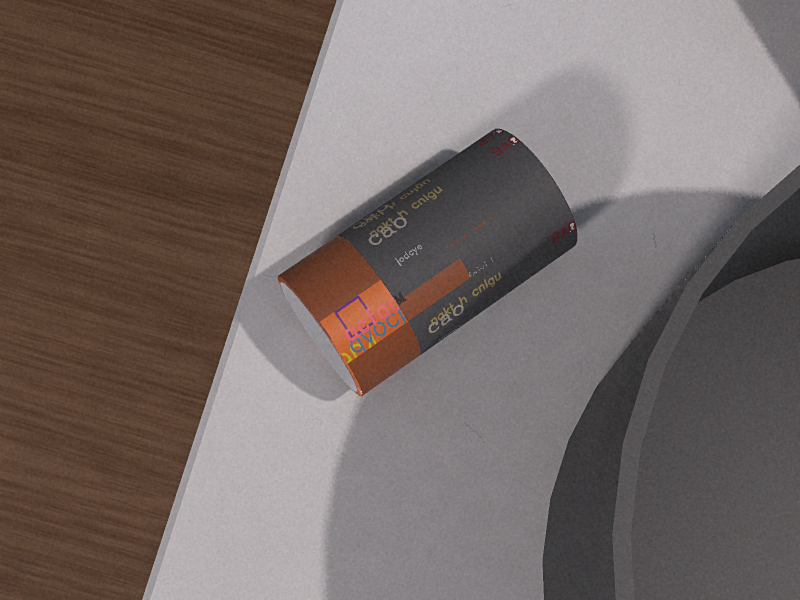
Tell me the distance from the viewpoint to the battery at (430, 259). Give it in centimeters. -> 28.9 cm from the camera.
How far is the spot at (113, 401) from where the picture was taken, in centimeters? -> Somewhere near 114.9 cm.
what depth is the spot at (288, 13) at
Give it in centimeters. -> The camera is 123.9 cm from the spot at (288, 13).
Okay, the spot at (363, 219) versus the spot at (751, 211): which one's closer to the camera? -> The spot at (751, 211).
Measure the straight-line distance from the spot at (363, 219) to the battery at (430, 259). Give it in centimeters. -> Around 2.1 cm, point to point.
